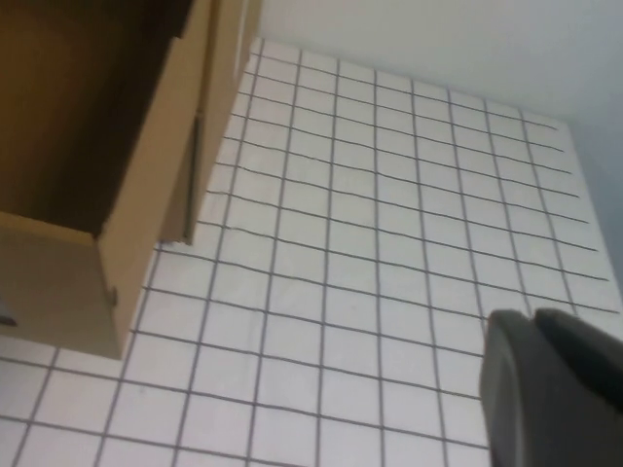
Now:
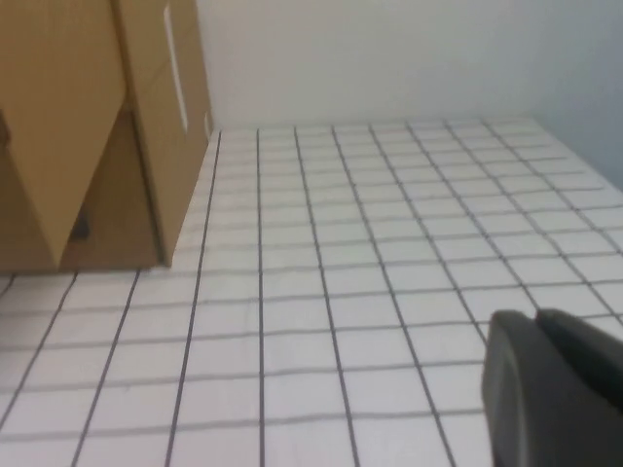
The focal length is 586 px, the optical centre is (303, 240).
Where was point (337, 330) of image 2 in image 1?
[325, 369]
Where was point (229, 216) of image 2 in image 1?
[254, 184]
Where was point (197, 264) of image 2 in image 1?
[216, 246]
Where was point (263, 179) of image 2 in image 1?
[294, 136]
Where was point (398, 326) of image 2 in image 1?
[376, 378]
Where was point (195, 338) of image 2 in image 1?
[204, 344]
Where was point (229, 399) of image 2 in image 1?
[224, 425]
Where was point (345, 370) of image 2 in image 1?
[323, 417]
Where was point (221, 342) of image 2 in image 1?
[226, 356]
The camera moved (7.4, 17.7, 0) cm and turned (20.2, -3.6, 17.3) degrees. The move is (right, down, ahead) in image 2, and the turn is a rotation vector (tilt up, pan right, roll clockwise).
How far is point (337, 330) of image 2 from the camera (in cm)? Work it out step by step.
Same point in image 1: (325, 369)
Lens distortion: small
Without the rotation = (325, 369) rotated by (-20.2, 3.6, -17.3) degrees = (446, 592)
Shift in y = 592 - 330 = 262 px
Pixels from centre = 592 - 240 = 352 px
Depth = (focal length · move down - pixels from centre · move ahead) / shift = (586 · 17.7 - 352 · 0) / 262 = (10372.2 - 0) / 262 = 10372.2 / 262 = 39.6 cm
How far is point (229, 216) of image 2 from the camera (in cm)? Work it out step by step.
Same point in image 1: (254, 184)
Lens distortion: small
Without the rotation = (254, 184) rotated by (-20.2, 3.6, -17.3) degrees = (307, 403)
Shift in y = 403 - 216 = 187 px
Pixels from centre = 403 - 240 = 163 px
Depth = (focal length · move down - pixels from centre · move ahead) / shift = (586 · 17.7 - 163 · 0) / 187 = (10372.2 - 0) / 187 = 10372.2 / 187 = 55.5 cm
